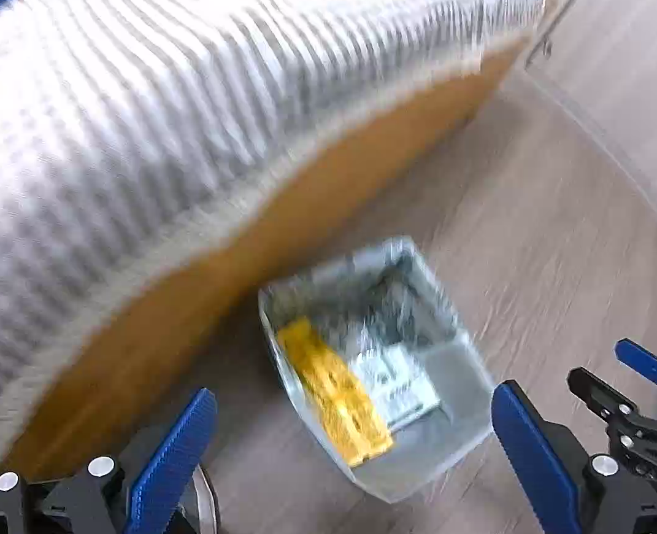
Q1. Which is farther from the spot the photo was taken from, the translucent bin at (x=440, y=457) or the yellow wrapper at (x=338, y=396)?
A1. the yellow wrapper

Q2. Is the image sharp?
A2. No, it's rather blurry.

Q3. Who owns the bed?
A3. I can't tell from the photo who owns the bed.

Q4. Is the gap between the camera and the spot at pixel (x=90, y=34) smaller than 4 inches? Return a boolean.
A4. false

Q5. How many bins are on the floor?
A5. There is one bin on the floor.

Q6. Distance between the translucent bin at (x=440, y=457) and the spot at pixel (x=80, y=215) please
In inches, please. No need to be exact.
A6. 16 inches

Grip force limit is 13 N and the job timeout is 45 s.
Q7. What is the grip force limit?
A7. The grip force limit is 13 N.

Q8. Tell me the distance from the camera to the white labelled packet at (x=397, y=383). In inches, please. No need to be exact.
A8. 20 inches

